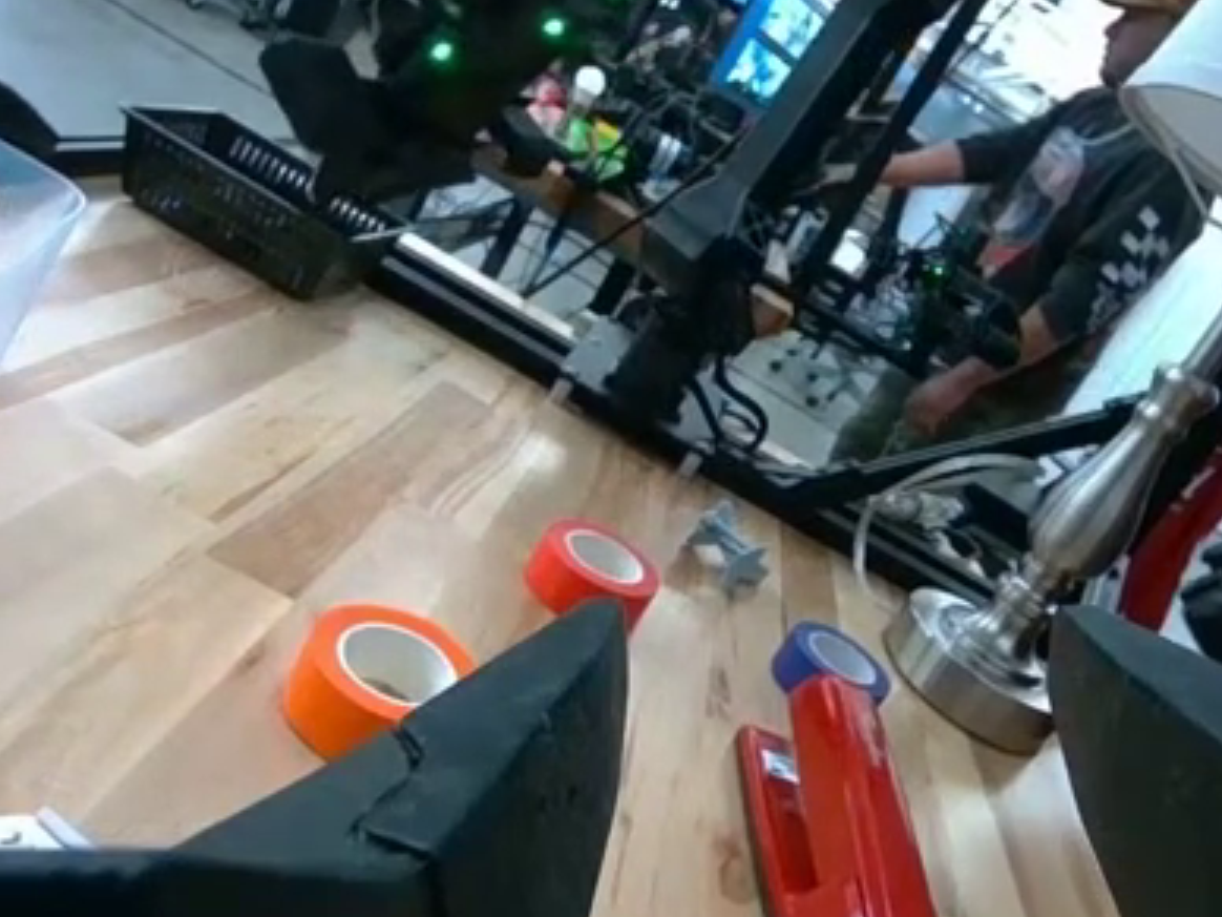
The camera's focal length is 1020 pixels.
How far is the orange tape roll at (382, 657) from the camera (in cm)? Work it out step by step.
Real span ≈ 5.9 cm
Opposite edges: (286, 720), (428, 619)
Apparent span = √((428 - 286)² + (720 - 619)²) = 174 px
Depth = focal length × real span / apparent span = 1020 × 5.9 / 174 = 34.6 cm
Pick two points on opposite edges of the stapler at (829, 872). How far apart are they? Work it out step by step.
Real span ≈ 6.2 cm
Opposite edges: (761, 888), (918, 853)
Apparent span = √((918 - 761)² + (888 - 853)²) = 161 px
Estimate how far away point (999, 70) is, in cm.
399.8
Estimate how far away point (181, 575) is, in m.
0.37
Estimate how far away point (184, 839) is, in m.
0.28
